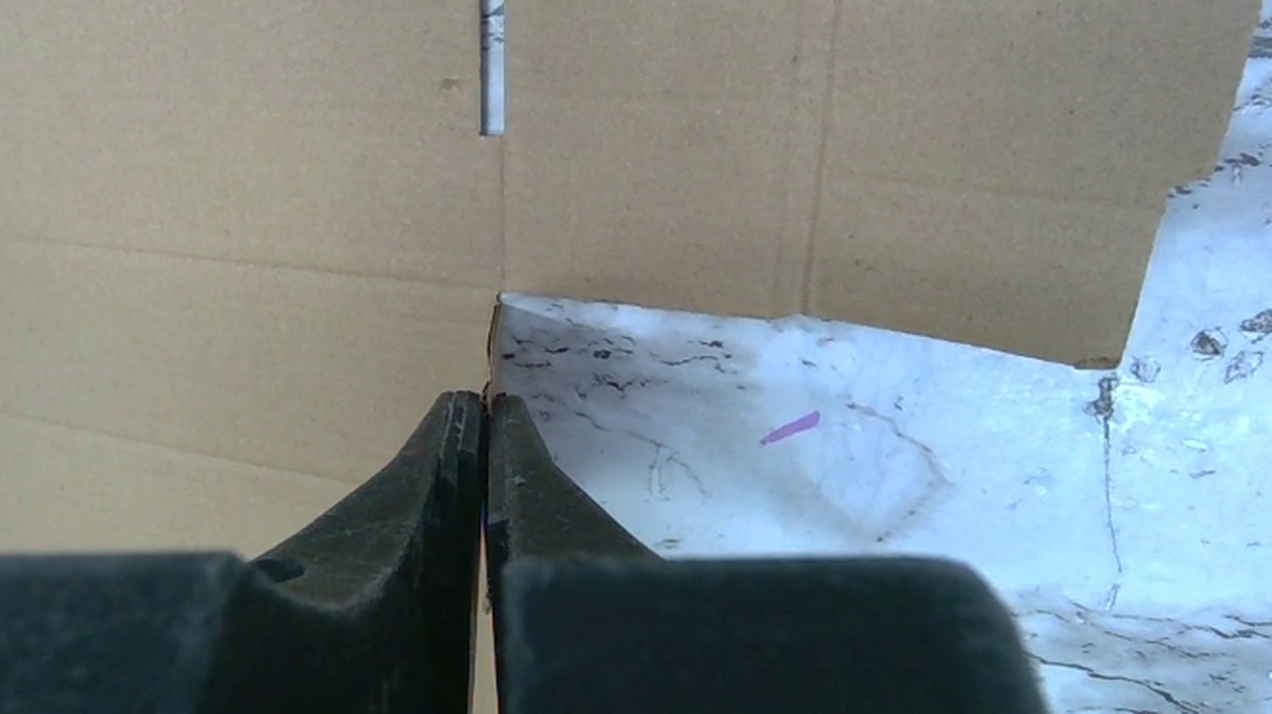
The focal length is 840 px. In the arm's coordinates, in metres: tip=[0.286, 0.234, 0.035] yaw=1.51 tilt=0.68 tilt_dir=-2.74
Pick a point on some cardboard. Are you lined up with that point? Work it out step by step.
Cardboard: pixel (179, 186)
Going straight down, the gripper lands at: (526, 372)
Gap right in the image ≈ -0.077 m
Gap up in the image ≈ 0.035 m
Image right, in the arm's axes = (cos(yaw), sin(yaw)) = (cos(1.51), sin(1.51)) = (0.061, 0.998)
Image up, in the arm's axes = (-sin(yaw), cos(yaw)) = (-0.998, 0.061)
Move = gap right * image right + gap up * image up = -0.077 * (0.061, 0.998) + 0.035 * (-0.998, 0.061) = (-0.040, -0.075) m
New position = tip + move = (0.286, 0.234) + (-0.040, -0.075) = (0.246, 0.159) m
Distance to move = sqrt((-0.040)^2 + (-0.075)^2) = 0.085 m
Lined up (within 0.02 m)? 0.085 >= 0.02, so no
